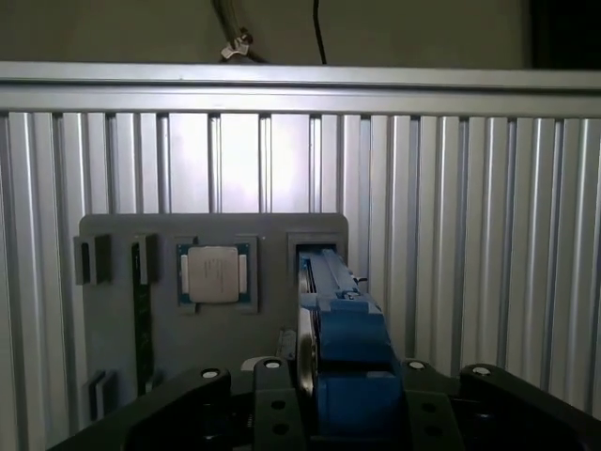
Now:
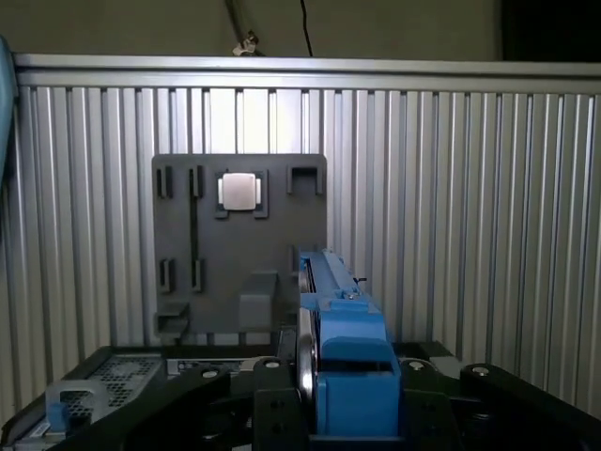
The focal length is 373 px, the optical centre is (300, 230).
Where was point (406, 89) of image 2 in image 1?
[467, 113]
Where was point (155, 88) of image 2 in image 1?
[84, 113]
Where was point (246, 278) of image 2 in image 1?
hidden
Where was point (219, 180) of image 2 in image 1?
[182, 258]
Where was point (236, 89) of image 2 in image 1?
[209, 114]
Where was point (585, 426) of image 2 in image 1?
on the gripper
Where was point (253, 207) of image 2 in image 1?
[235, 298]
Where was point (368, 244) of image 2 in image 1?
[409, 344]
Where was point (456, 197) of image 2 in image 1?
[540, 273]
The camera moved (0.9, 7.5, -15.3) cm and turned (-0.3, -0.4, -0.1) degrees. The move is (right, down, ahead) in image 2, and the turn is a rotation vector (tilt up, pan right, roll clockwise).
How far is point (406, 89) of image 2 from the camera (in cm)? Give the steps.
In image 1: (467, 113)
Lens distortion: small
Without the rotation = (467, 113) rotated by (0.3, 0.4, 0.1) degrees = (471, 111)
Parallax in x = 471 - 406 = 65 px
Pixels from centre = 471 - 300 = 171 px
Depth = (focal length * move right - pixels from centre * move ahead) / parallax = (373 * 0.9 - 171 * (-15.3)) / 65 = (335.7 - (-2616.3)) / 65 = 2952 / 65 = 45.4 cm
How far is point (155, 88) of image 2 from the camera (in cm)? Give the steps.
In image 1: (84, 113)
Lens distortion: small
Without the rotation = (84, 113) rotated by (0.3, 0.4, 0.1) degrees = (87, 111)
Parallax in x = 87 - 155 = -68 px
Pixels from centre = 87 - 300 = -213 px
Depth = (focal length * move right - pixels from centre * move ahead) / parallax = (373 * 0.9 - (-213) * (-15.3)) / (-68) = (335.7 - 3258.9) / (-68) = -2923.2 / (-68) = 43.0 cm
